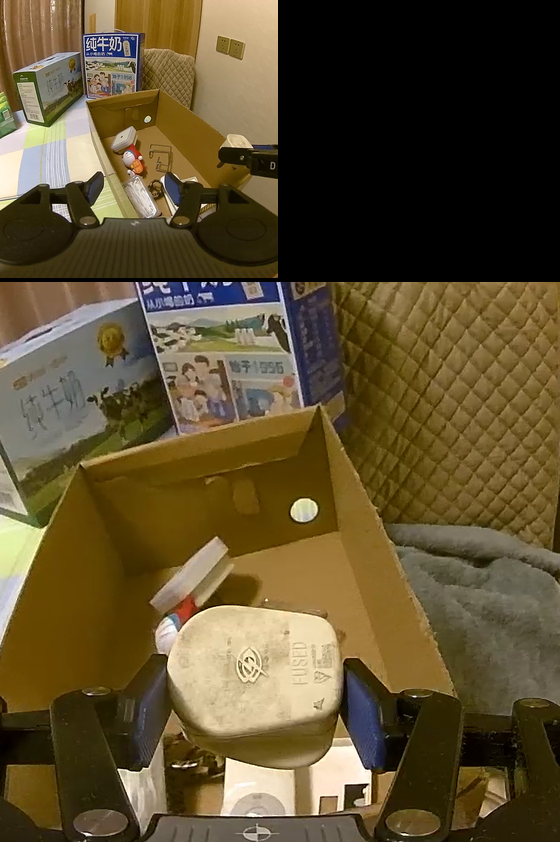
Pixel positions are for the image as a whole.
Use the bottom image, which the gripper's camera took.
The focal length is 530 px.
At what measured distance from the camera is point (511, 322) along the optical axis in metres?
0.65

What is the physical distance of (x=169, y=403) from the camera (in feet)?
2.45

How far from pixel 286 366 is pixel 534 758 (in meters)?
0.55

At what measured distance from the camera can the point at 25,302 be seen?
132.5 cm

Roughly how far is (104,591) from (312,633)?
0.33 meters

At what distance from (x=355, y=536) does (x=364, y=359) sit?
0.37m

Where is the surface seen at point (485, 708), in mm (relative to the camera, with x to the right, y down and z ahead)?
(263, 188, 632)

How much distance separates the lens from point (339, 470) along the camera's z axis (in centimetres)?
39.9

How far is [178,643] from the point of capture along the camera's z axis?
0.14m

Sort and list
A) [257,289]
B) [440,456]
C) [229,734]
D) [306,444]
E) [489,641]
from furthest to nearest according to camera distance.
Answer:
[440,456] > [489,641] > [257,289] > [306,444] > [229,734]

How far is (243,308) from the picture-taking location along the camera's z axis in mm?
540

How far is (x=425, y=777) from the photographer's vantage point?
0.07 metres

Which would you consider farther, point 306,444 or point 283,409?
point 283,409

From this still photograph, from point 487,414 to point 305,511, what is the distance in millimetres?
402

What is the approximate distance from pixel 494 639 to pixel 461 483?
0.25 m

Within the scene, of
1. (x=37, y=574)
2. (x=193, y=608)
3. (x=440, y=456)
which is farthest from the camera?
(x=440, y=456)

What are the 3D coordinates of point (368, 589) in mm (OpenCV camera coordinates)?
(64, 21, 385)

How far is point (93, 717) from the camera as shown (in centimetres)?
9.0

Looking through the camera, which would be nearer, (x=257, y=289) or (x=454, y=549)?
(x=257, y=289)

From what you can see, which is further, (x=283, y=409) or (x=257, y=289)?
(x=283, y=409)

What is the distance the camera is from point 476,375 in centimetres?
69.1

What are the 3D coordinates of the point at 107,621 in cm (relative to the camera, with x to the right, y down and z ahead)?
(-14.1, 5.0, 42.1)

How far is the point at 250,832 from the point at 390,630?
263mm
